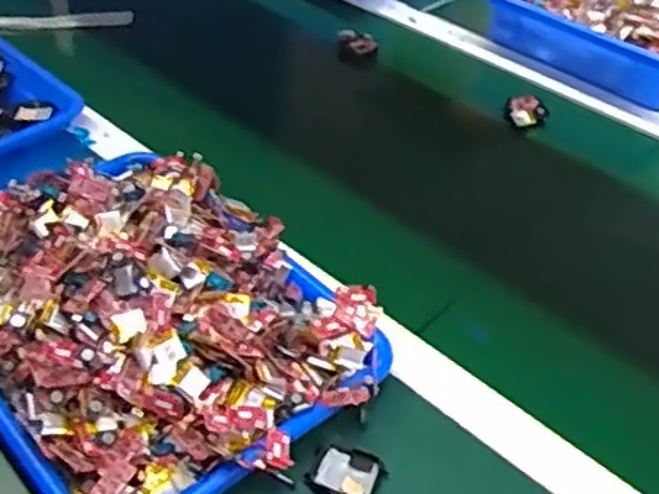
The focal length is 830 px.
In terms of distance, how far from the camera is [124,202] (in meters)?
0.627

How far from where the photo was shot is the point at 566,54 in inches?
36.12

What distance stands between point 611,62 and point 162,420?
612 mm

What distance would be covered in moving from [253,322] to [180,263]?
0.222 ft

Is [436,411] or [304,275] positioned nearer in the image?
[436,411]

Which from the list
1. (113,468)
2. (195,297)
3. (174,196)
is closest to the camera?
(113,468)

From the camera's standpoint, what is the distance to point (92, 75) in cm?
164.0

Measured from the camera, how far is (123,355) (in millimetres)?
522

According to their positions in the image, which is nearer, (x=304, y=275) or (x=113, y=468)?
(x=113, y=468)

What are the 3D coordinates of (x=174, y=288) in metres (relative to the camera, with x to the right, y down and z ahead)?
(-0.105, 0.028, 0.552)

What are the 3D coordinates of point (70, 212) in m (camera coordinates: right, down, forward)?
(-0.192, -0.025, 0.604)

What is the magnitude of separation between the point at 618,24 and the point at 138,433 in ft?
2.319

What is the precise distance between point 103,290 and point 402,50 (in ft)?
2.393

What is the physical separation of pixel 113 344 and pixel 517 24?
63.2cm

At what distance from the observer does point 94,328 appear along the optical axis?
52.9 cm

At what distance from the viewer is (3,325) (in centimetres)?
54.0

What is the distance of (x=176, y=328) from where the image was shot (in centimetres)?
53.7

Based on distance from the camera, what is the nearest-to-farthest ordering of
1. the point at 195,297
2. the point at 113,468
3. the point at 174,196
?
the point at 113,468 < the point at 195,297 < the point at 174,196

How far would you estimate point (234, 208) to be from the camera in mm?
662

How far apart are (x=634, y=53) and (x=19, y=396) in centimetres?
67.4

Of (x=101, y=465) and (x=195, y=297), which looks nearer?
(x=101, y=465)

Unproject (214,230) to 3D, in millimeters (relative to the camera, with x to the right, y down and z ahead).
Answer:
(-85, -12, 606)

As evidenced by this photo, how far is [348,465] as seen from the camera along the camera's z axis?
535 mm
